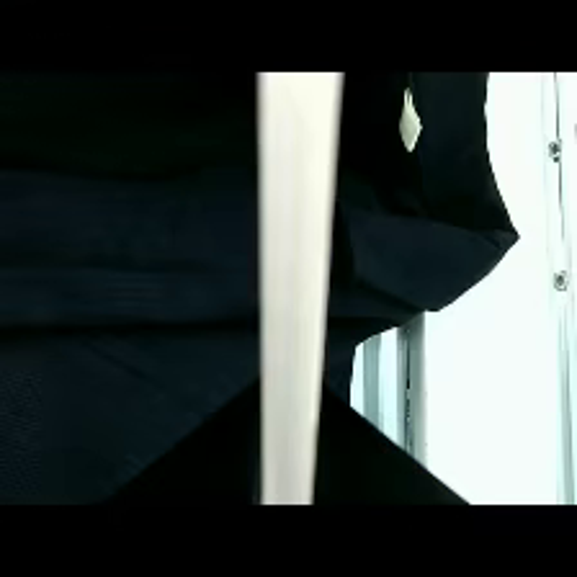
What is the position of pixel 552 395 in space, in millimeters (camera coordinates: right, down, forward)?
(141, 48, 308)

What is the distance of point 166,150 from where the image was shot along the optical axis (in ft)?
0.70

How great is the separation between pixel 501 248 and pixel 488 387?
0.264ft

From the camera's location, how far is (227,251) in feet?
0.69

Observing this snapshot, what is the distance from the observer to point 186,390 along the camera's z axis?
21.3cm

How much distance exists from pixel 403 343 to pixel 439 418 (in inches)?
1.57

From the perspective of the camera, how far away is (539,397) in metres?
0.31

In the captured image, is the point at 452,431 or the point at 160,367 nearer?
the point at 160,367

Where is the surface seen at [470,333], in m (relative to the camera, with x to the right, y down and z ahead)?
(0.097, 0.017, 0.299)

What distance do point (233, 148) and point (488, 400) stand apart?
0.581 ft

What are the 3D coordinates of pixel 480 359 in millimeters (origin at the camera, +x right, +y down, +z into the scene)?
(102, 30, 300)

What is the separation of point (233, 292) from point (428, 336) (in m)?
0.12

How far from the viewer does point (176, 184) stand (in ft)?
0.70

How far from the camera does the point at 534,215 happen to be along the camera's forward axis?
1.023 ft

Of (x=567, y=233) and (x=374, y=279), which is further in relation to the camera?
(x=567, y=233)

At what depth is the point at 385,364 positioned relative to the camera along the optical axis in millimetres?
287

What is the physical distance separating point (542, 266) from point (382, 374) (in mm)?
102

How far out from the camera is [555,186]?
1.026ft

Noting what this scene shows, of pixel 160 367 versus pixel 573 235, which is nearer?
pixel 160 367

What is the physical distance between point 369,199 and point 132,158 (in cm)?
9.1

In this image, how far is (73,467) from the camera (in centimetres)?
20.2
